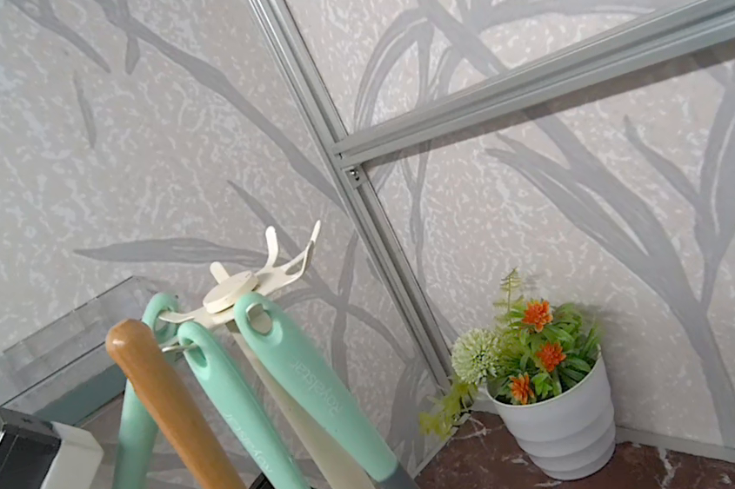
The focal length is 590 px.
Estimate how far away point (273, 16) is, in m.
0.722
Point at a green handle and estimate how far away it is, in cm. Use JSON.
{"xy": [283, 346], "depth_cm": 25.6}
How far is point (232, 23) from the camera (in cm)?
71.7
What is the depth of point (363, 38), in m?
0.669
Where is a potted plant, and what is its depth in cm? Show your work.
Pixel: (533, 358)
Edge pixels: (454, 343), (611, 412)
Span in the image = √((611 - 454)² + (412 - 343)²) = 171 px
Actual span ≈ 17.8 cm
Depth = focal length · actual span / span in the image = 590 · 17.8 / 171 = 61.4 cm
